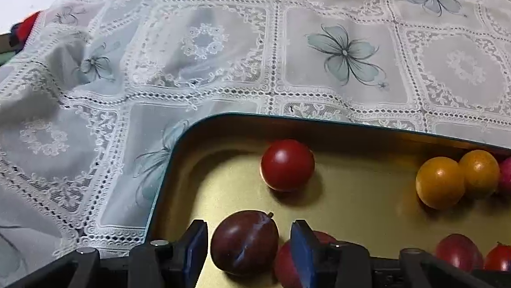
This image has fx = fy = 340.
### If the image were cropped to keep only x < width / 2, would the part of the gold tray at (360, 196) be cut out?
yes

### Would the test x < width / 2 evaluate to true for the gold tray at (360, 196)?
no

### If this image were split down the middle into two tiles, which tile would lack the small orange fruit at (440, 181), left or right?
left

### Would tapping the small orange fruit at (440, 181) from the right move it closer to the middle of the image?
yes

